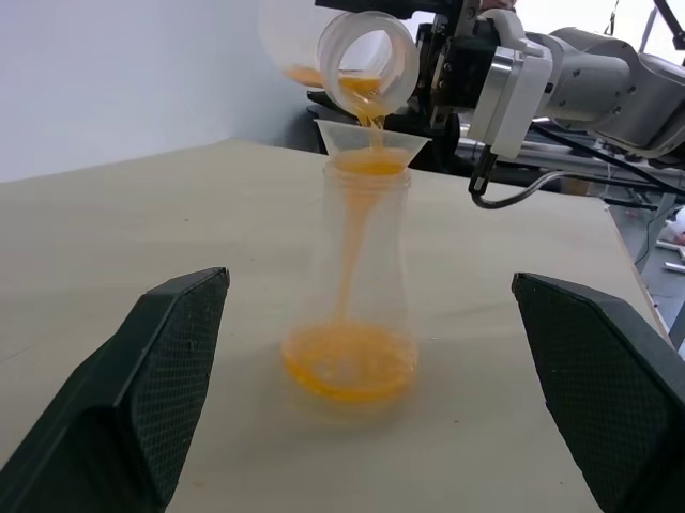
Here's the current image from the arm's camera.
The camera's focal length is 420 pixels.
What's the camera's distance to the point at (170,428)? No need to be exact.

7 cm.

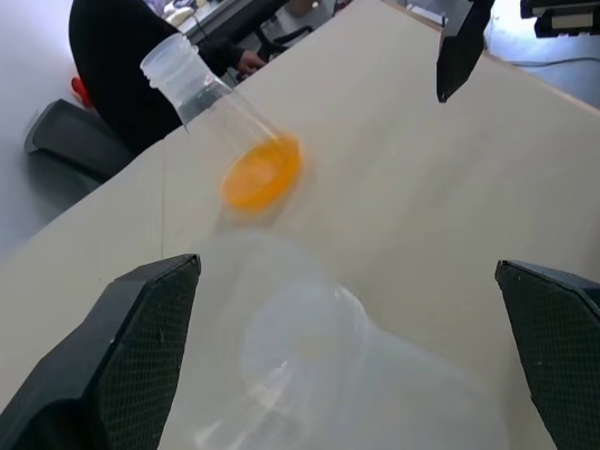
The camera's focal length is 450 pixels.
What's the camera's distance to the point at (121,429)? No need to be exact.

6 cm.

